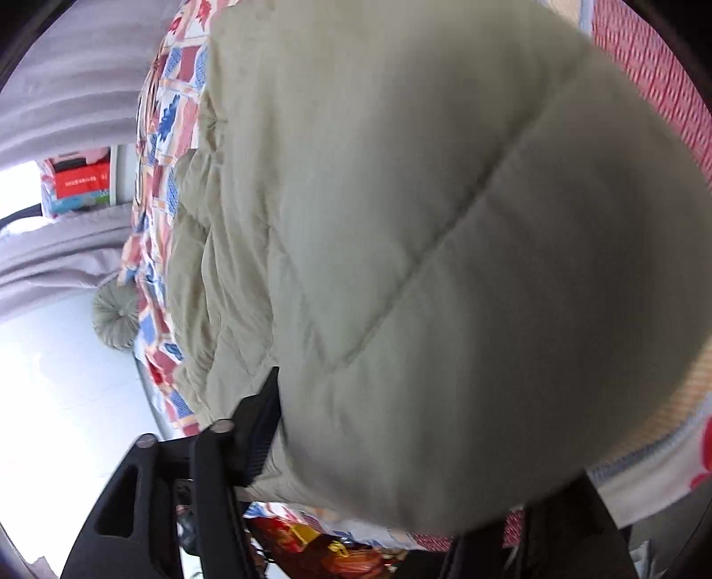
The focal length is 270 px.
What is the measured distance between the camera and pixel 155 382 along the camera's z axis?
740 millimetres

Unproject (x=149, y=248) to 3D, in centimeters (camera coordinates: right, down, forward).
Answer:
(-59.4, -16.8, 65.2)

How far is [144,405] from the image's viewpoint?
2.907 feet

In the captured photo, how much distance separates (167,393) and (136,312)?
479 millimetres

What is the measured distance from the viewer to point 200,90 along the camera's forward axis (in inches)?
11.83

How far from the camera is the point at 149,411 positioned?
2.914 feet

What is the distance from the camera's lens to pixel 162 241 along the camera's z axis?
1.786 feet

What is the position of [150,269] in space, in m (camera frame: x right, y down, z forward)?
(-0.629, -0.113, 0.701)

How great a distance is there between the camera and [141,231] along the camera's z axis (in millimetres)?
718

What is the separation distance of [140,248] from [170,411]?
0.575 metres

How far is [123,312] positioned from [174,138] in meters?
0.905

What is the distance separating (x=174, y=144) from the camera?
396mm

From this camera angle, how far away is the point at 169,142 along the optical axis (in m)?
0.395

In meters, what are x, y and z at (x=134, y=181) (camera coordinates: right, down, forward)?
(-0.968, -0.555, 0.863)

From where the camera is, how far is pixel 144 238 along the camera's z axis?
2.117 feet
